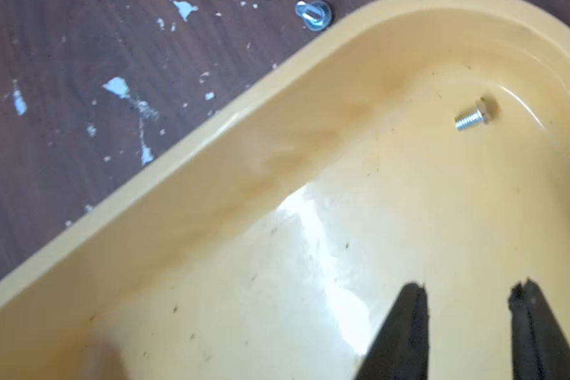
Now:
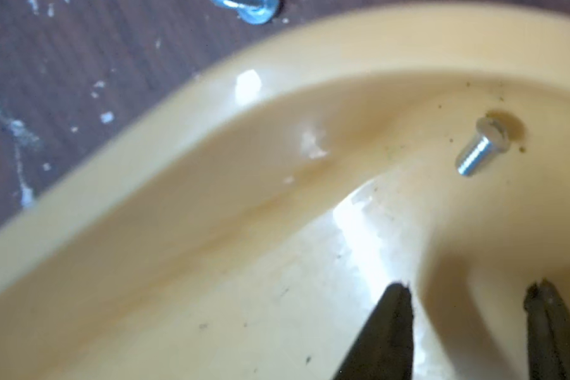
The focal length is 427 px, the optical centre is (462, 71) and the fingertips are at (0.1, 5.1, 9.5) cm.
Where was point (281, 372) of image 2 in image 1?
[329, 257]
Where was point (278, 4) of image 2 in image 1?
[331, 18]
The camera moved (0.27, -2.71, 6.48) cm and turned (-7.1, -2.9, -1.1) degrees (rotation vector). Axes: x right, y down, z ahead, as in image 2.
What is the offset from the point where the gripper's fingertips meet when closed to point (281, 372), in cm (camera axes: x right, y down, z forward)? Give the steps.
Same point in image 1: (329, 257)
Lens distortion: small
Corrected for the turn = (329, 257) rotated by (7.1, 2.9, 1.1) degrees = (355, 193)
Shift in y = 193 - 372 = -179 px
Pixels from centre = 193 - 71 = 122 px
Depth = (focal length * move down - pixels from centre * move ahead) / shift = (427 * (-2.71) - 122 * 6.48) / (-179) = (-1157.17 - 790.56) / (-179) = -1947.73 / (-179) = 10.9 cm
Right of the camera ~ -4.6 cm
Down from the camera ~ 7.2 cm
Offset = (right, down, depth) - fingertips = (-4.6, 7.2, 10.9) - (0.1, 5.1, 9.5) = (-4.7, 2.1, 1.4) cm
If I closed now, would that point be between the fingertips? no
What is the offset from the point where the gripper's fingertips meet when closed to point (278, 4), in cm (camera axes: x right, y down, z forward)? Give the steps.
Same point in image 1: (331, 18)
Lens distortion: small
Corrected for the turn = (331, 18) rotated by (7.1, 2.9, 1.1) degrees = (353, -38)
Shift in x = 353 - 278 = 75 px
Pixels from centre = 353 - 462 = -109 px
Depth = (focal length * move right - pixels from centre * move ahead) / shift = (427 * 0.27 - (-109) * 6.48) / 75 = (115.29 - (-706.32)) / 75 = 821.61 / 75 = 11.0 cm
Right of the camera = (x - centre x) * depth / focal length = (278 - 462) * 11.0 / 427 = -4.7 cm
Down from the camera = (y - centre y) * depth / focal length = (4 - 71) * 11.0 / 427 = -1.7 cm
Offset = (right, down, depth) - fingertips = (-4.7, -1.7, 11.0) - (0.1, 5.1, 9.5) = (-4.8, -6.8, 1.5) cm
If I closed now, would that point be between the fingertips? no
